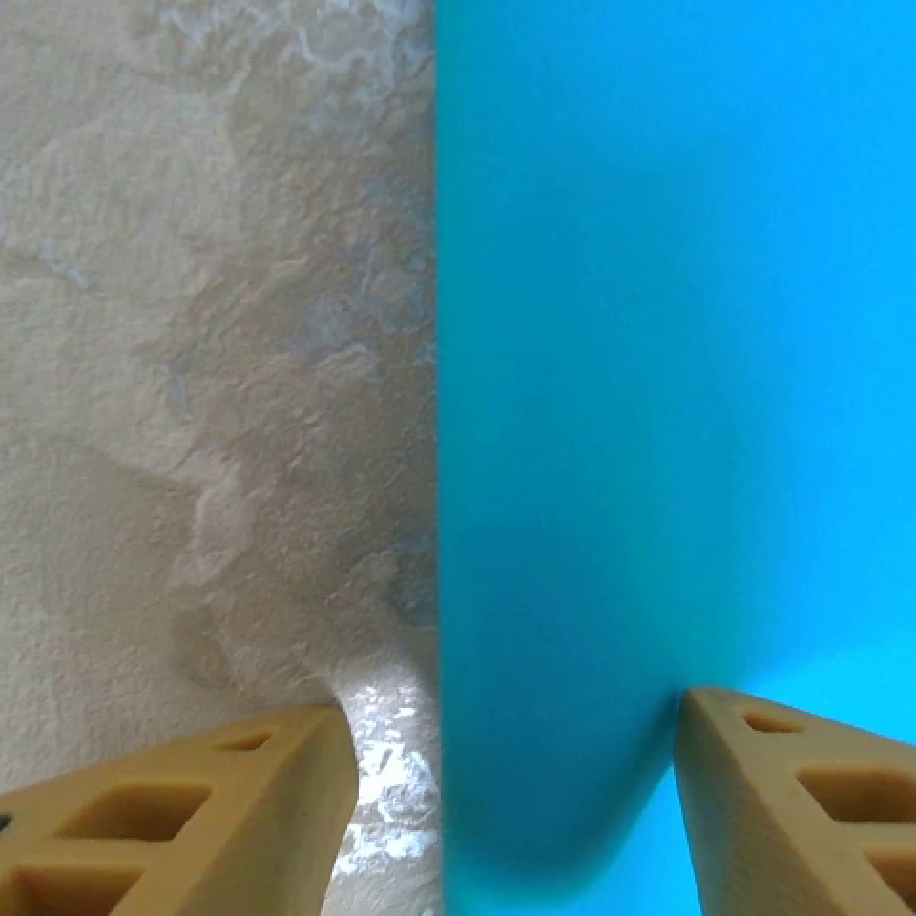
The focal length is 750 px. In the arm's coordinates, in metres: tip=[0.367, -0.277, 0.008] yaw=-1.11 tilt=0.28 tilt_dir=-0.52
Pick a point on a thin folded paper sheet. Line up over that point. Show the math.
Thin folded paper sheet: pixel (749, 382)
Where the gripper would land: (498, 724)
Offset right in the image: about 0.028 m
Offset up in the image: about 0.043 m
Image right, in the arm's axes = (cos(yaw), sin(yaw)) = (cos(-1.11), sin(-1.11)) = (0.445, -0.896)
Image up, in the arm's axes = (-sin(yaw), cos(yaw)) = (0.896, 0.445)
Move = offset right * image right + offset up * image up = 0.028 * (0.445, -0.896) + 0.043 * (0.896, 0.445) = (0.051, -0.006) m
Target = tip + move = (0.367, -0.277) + (0.051, -0.006) = (0.418, -0.283) m
Distance to move = sqrt(0.051^2 + (-0.006)^2) = 0.051 m
Lined up before the move (within 0.02 m)? 0.051 >= 0.02, so no
